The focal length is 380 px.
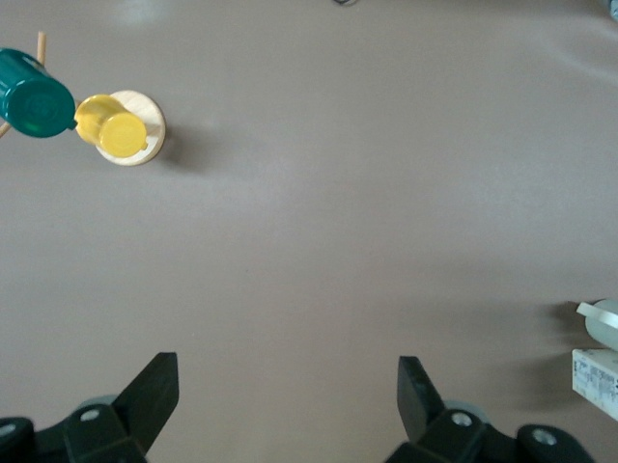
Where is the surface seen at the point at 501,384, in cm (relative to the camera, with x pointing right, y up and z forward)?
(33.0, -25.9, 64.6)

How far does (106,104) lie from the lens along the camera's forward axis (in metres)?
0.523

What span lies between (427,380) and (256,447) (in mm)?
664

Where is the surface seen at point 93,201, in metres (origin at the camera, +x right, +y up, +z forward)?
(-0.399, 0.063, 0.678)

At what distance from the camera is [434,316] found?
0.647m

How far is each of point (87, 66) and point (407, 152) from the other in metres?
0.587

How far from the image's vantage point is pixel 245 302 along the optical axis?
2.197 feet

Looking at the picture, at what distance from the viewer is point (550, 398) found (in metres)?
0.641

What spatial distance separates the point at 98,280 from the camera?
2.249ft

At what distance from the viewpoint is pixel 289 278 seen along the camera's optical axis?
662 mm

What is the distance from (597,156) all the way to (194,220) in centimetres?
69.1

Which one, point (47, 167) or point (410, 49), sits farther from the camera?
point (47, 167)

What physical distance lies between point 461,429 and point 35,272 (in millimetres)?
813

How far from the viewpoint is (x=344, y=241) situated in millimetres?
651

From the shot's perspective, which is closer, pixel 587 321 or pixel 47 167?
pixel 587 321

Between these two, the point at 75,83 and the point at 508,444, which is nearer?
the point at 508,444

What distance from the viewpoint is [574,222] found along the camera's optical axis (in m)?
0.622
